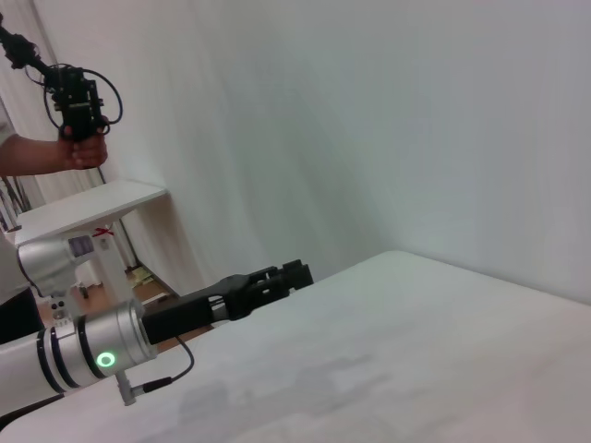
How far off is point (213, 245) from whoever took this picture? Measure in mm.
1730 millimetres

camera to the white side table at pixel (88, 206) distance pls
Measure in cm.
215.0 centimetres

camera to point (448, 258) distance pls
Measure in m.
0.766 metres

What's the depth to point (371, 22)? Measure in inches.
28.1 inches

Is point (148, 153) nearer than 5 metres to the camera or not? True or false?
true

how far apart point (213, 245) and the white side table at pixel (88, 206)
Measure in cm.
69.9 centimetres

